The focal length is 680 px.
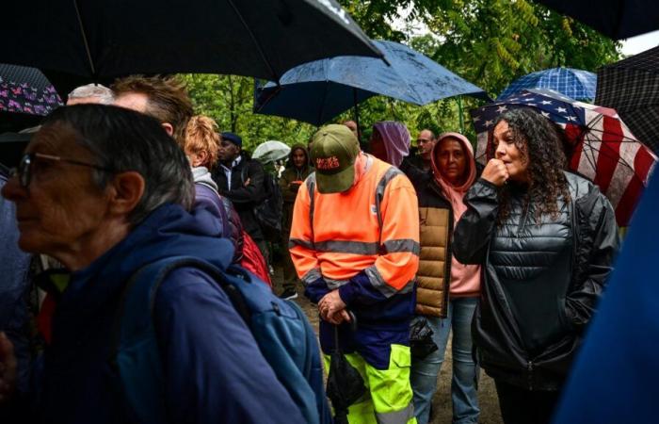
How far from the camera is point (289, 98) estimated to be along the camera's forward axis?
7020 mm

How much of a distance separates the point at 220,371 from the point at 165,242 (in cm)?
32

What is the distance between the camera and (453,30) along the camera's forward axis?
7832 millimetres

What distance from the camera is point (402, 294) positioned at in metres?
3.86

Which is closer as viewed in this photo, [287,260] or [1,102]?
[1,102]

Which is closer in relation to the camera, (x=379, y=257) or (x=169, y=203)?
(x=169, y=203)

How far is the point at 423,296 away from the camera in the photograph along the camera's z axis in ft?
14.5

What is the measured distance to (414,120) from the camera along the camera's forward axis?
10898 millimetres

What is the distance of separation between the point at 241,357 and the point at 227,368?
0.13 ft

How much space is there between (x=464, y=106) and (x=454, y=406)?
7399mm

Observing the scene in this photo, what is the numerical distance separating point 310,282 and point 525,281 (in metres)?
1.36

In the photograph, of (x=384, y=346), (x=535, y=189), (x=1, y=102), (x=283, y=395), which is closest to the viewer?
(x=283, y=395)

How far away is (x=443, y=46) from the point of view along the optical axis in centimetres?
774

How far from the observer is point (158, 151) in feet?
5.33

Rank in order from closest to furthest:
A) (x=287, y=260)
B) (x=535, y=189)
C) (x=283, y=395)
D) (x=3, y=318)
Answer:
(x=283, y=395) < (x=3, y=318) < (x=535, y=189) < (x=287, y=260)

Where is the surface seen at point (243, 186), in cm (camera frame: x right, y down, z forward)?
(-105, -31, 826)

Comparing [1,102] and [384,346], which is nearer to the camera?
[384,346]

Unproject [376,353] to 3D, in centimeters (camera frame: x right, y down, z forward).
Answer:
(26, 80, 382)

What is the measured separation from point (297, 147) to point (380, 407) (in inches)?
251

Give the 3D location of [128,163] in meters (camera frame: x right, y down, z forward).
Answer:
(-0.47, -0.11, 1.59)

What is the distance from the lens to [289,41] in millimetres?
2172

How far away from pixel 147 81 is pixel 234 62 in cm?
39

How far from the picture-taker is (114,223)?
160cm
